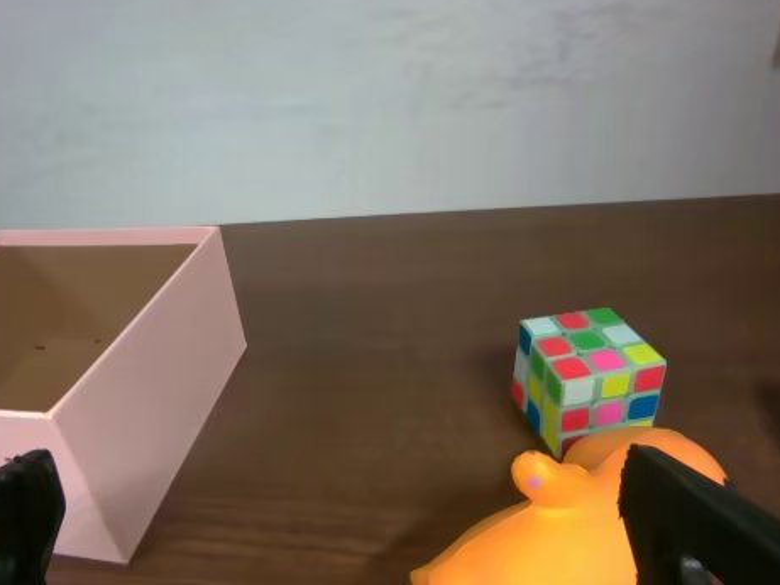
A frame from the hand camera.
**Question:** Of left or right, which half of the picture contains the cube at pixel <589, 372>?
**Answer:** right

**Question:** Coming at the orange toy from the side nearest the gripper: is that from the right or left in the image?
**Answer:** left

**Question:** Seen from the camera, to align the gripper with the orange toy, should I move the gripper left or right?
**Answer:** right

